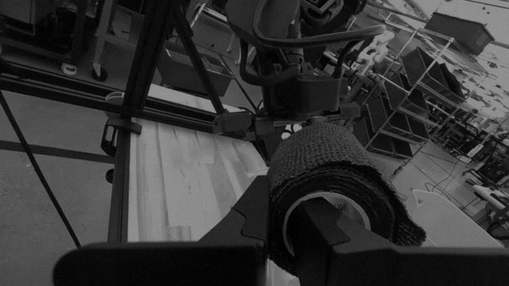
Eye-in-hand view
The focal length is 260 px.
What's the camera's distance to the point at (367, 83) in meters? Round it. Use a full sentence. Judging by eye, the point at (367, 83) is 3.2 meters from the camera.
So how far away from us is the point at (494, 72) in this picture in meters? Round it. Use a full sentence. The point at (494, 72) lies at roughly 3.7 meters from the camera.
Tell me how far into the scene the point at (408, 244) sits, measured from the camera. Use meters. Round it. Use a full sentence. The depth at the point at (408, 244) is 0.1 meters.
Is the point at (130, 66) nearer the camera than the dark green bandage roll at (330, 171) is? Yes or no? No
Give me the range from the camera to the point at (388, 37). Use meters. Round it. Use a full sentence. Measured from the camera, the point at (388, 37) is 3.0 meters away.
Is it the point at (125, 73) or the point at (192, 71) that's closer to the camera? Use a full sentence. In the comparison between the point at (125, 73) and the point at (192, 71), the closer to the camera is the point at (192, 71).
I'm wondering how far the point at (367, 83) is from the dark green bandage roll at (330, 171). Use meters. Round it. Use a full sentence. distance from the dark green bandage roll at (330, 171) to the point at (367, 83) is roughly 3.5 meters
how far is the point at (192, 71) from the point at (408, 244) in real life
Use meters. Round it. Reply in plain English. Straight-line distance, the point at (408, 244) to the point at (192, 71): 1.9 meters.
